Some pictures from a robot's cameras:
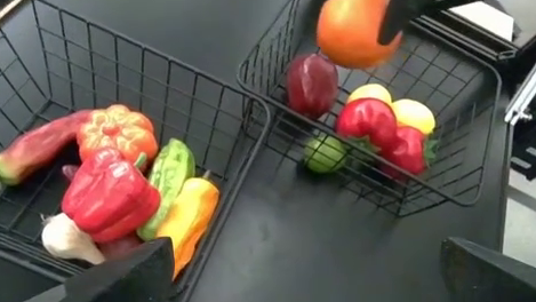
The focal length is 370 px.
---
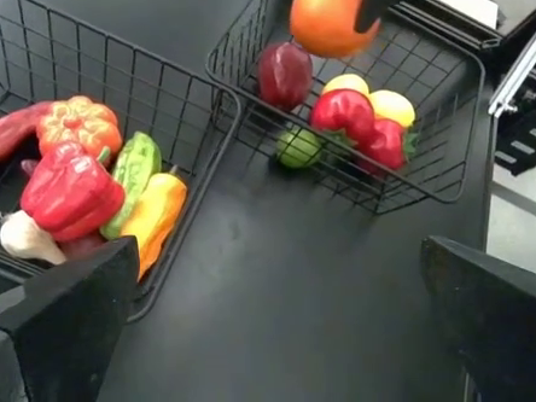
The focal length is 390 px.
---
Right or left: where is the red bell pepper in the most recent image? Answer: left
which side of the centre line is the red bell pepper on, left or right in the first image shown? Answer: left
